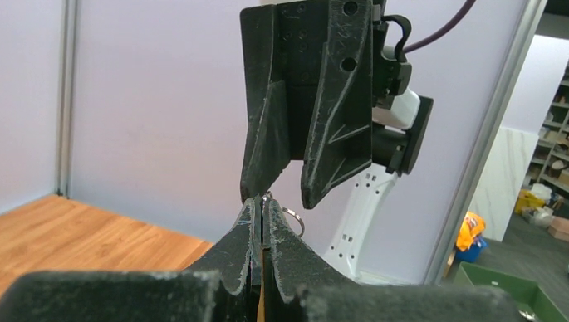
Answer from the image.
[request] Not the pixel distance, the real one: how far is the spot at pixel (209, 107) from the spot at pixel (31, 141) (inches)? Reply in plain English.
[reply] I get 17.9 inches.
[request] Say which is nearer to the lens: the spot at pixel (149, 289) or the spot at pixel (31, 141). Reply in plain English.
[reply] Pretty sure it's the spot at pixel (149, 289).
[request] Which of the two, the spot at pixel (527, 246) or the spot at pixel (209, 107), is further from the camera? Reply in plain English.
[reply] The spot at pixel (527, 246) lies farther out.
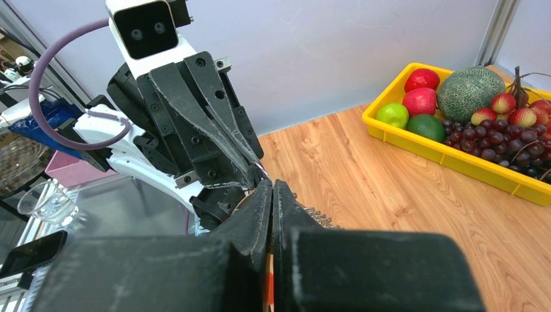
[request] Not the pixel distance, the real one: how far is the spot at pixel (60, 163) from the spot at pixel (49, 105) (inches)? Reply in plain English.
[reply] I get 8.6 inches.
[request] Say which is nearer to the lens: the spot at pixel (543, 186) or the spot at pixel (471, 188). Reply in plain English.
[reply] Pretty sure it's the spot at pixel (543, 186).
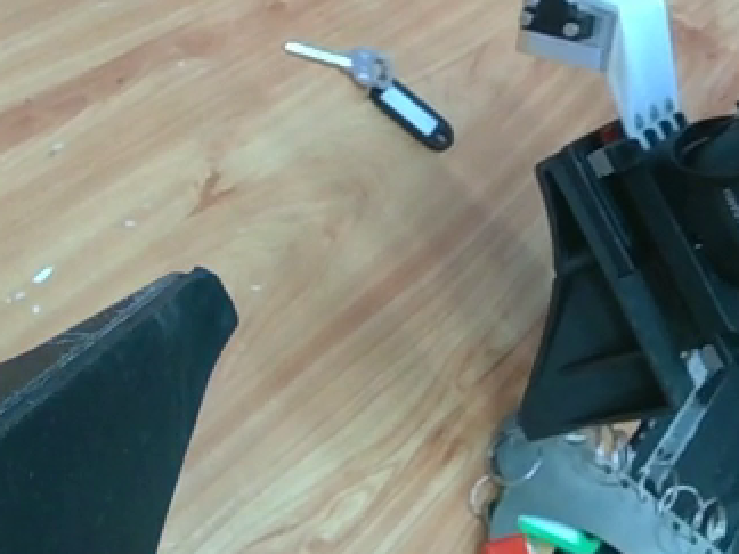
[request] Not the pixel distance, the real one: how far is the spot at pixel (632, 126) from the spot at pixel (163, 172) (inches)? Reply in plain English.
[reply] I get 7.4 inches.
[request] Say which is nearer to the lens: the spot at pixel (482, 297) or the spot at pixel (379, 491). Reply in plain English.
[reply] Pretty sure it's the spot at pixel (379, 491).
